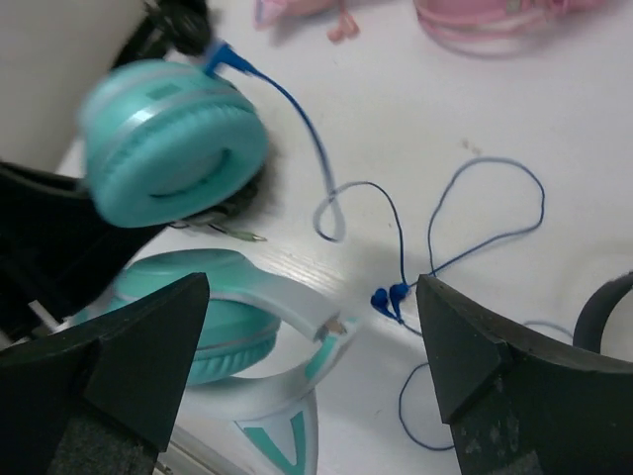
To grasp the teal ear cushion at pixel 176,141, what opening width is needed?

Something like 2.9 in.

